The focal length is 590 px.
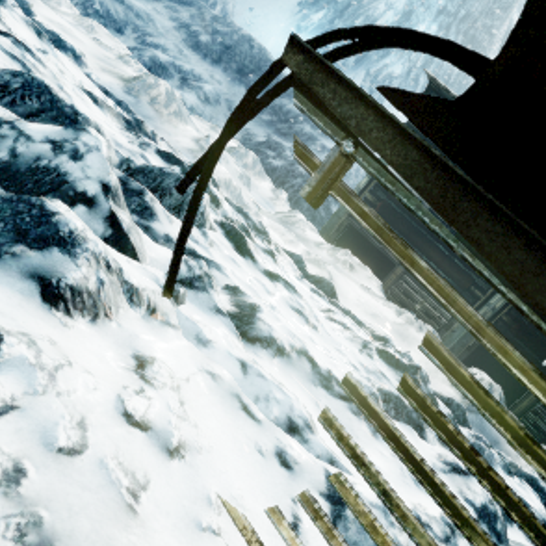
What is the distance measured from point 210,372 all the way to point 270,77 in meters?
0.81

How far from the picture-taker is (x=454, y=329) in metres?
12.0

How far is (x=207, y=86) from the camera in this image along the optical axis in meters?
19.1

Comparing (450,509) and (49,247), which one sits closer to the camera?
(450,509)

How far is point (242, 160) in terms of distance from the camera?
1508cm

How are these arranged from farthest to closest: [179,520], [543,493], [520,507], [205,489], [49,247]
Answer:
[543,493]
[49,247]
[205,489]
[179,520]
[520,507]

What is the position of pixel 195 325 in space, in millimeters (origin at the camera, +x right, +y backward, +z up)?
(-240, -1832, -175)

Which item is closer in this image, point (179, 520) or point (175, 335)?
point (179, 520)

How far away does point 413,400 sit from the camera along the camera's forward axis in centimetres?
91

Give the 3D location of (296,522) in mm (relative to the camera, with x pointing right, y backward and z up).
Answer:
(56, -1335, -596)

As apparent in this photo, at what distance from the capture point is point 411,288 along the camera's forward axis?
12433 millimetres

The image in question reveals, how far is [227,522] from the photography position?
1.12 m

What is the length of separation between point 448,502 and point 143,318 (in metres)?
1.01

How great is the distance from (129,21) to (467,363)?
1421 cm

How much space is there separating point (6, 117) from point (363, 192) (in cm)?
1082

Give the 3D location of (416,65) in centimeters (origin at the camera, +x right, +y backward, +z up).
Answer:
(829, -3726, 1159)

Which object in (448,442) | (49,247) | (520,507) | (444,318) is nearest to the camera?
(520,507)

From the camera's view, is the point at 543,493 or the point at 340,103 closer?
the point at 340,103

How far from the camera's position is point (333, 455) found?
1755mm

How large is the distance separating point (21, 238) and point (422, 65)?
39.1 metres

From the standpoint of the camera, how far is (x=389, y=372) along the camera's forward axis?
14.2 feet

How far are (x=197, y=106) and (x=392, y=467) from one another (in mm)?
16611

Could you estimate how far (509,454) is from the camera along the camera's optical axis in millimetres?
8238
